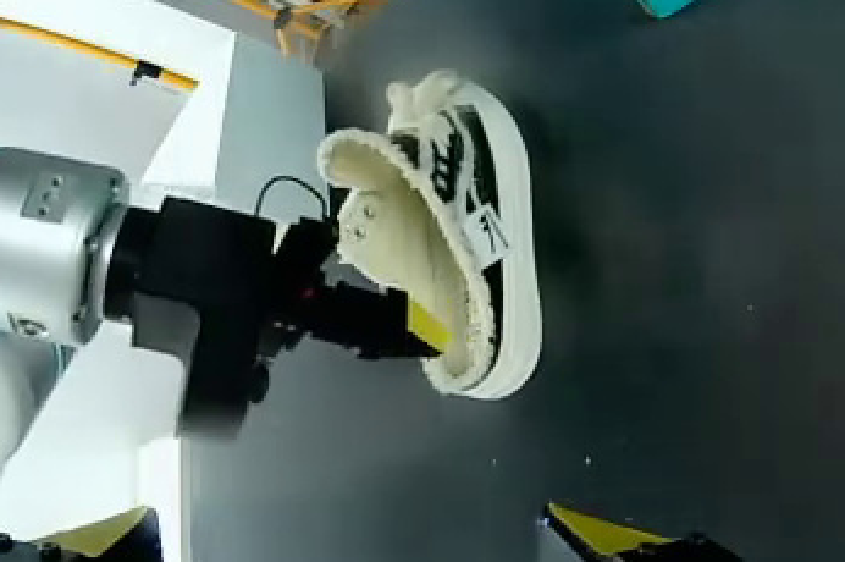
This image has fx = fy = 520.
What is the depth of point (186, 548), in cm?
110.0
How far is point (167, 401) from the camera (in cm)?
160.1
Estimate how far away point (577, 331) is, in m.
0.30
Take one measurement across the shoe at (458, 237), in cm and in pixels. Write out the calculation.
True size ≈ 12.8 cm
Endpoints: (347, 263), (530, 221)
Size in pixels = √((530 − 347)² + (263 − 221)²) = 188 px
